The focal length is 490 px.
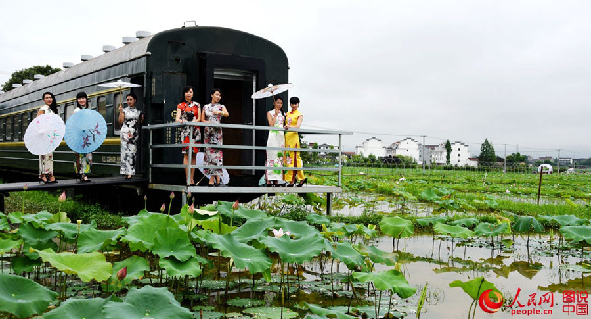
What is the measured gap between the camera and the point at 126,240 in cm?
361

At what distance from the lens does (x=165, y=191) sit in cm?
771

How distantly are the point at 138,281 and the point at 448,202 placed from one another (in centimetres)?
610

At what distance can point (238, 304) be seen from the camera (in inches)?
139

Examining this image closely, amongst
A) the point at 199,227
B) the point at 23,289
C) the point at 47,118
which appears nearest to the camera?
the point at 23,289

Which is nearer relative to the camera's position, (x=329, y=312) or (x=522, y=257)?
(x=329, y=312)

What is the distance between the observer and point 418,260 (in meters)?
5.31

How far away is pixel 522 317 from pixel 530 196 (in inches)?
454

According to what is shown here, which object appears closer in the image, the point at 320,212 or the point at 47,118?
the point at 47,118

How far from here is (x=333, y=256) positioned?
3.73 m

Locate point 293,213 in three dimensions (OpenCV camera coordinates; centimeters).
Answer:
(-3, 87, 791)

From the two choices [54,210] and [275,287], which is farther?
[54,210]

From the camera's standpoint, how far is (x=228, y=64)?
25.3 ft

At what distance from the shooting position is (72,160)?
10141 millimetres

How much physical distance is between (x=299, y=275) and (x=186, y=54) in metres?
4.49

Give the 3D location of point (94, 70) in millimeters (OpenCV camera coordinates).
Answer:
(-3848, -1701, 9391)

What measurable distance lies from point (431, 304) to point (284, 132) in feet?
15.6

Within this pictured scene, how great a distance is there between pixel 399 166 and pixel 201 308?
4210 centimetres

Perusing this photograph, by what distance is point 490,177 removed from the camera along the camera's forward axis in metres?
26.7

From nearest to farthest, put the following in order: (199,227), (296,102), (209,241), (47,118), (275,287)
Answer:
(209,241) < (275,287) < (199,227) < (47,118) < (296,102)

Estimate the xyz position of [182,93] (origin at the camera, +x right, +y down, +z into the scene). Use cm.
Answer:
(-176, -102, 761)

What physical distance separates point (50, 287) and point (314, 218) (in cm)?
311

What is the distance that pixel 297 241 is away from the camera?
3672 millimetres
